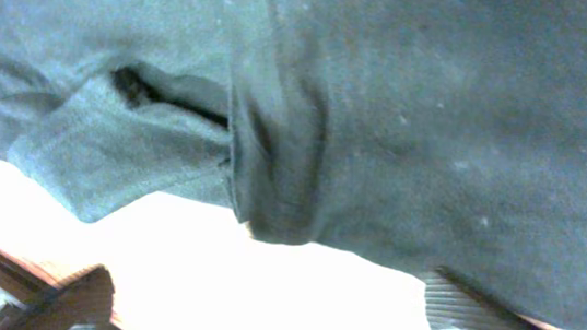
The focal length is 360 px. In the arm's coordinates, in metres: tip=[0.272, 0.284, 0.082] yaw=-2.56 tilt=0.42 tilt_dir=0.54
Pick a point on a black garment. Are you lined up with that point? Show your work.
Black garment: pixel (408, 79)
Where the gripper would land: (344, 159)
Offset right in the picture ~ 0.023 m
Offset up in the picture ~ 0.040 m
Picture right, in the arm's axes = (cos(yaw), sin(yaw)) = (cos(-2.56), sin(-2.56)) = (-0.836, -0.549)
Picture up, in the arm's axes = (-sin(yaw), cos(yaw)) = (0.549, -0.836)
Move = offset right * picture right + offset up * picture up = 0.023 * (-0.836, -0.549) + 0.040 * (0.549, -0.836) = (0.003, -0.046) m
Goal = tip + move = (0.272, 0.284) + (0.003, -0.046) = (0.275, 0.238) m
Length of the move = sqrt(0.003**2 + (-0.046)**2) = 0.046 m
Lined up (within 0.02 m)? 0.046 >= 0.02, so no
